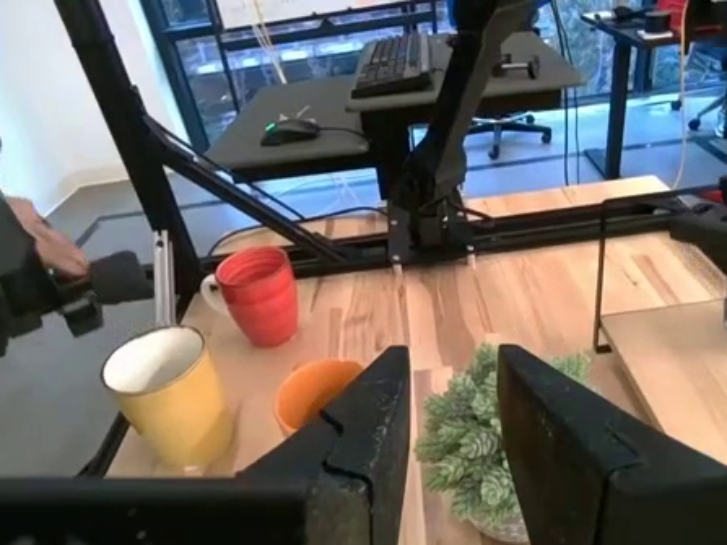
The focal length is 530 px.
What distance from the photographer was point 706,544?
41mm

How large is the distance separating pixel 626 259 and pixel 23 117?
3494 millimetres

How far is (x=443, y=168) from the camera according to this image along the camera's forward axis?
2.155 feet

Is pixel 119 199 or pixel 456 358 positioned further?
pixel 119 199

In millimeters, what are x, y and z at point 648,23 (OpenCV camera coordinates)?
(1205, -1055, 2131)

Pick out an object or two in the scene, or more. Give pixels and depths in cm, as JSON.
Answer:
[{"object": "yellowish mug", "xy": [171, 391], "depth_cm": 46.4}]

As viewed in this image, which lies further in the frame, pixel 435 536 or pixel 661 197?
pixel 661 197

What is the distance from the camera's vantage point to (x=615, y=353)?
1.655ft

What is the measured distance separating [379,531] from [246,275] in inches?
23.67

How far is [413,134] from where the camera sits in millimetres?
1004

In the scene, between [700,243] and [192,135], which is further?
[192,135]

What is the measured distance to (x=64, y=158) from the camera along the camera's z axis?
343.1 centimetres

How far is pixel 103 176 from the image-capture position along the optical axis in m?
3.515

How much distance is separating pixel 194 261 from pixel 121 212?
2.711 metres

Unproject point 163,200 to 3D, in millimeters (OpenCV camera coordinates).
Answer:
(-263, -95, 721)

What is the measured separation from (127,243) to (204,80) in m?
1.256

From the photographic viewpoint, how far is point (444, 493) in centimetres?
45.2

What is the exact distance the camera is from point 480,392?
36.4 cm
